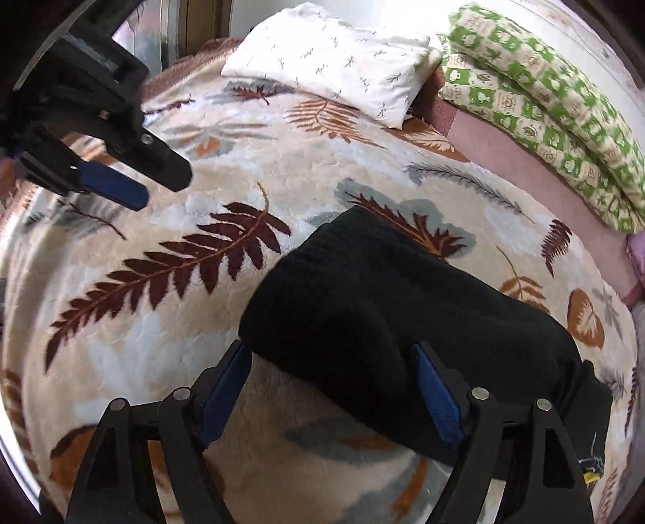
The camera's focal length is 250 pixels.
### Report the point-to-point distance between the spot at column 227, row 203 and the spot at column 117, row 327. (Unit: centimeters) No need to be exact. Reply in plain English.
Around 13 cm, point to point.

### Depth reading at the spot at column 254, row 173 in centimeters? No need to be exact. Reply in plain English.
Approximately 21 cm.

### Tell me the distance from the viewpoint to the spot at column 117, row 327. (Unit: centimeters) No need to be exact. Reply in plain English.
11 cm from the camera.

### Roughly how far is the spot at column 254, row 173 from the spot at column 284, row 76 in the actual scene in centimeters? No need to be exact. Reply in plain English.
The distance is about 28 cm.

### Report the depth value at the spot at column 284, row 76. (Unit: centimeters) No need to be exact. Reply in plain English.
Around 32 cm.

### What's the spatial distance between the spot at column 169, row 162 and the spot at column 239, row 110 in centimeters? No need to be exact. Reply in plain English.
About 29 cm, straight-line.

